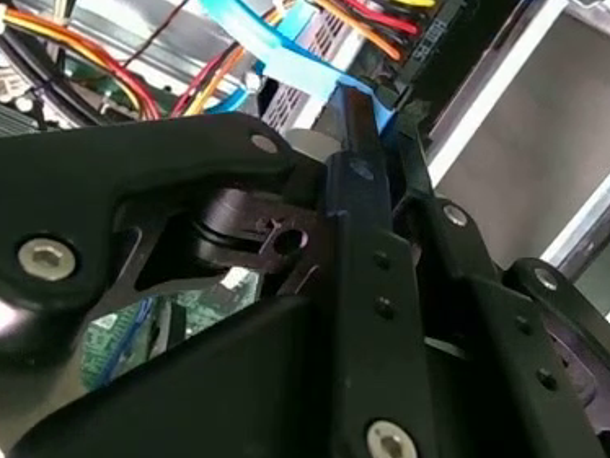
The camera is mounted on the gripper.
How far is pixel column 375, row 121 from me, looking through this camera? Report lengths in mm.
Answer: 141 millimeters
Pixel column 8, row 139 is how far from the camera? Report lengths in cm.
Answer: 8 centimeters
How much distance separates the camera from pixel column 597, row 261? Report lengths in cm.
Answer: 18 centimeters
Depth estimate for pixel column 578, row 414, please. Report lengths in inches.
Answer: 3 inches
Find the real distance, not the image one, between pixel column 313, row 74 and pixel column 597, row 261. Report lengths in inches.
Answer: 4 inches
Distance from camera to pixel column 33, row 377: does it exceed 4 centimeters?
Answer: Yes
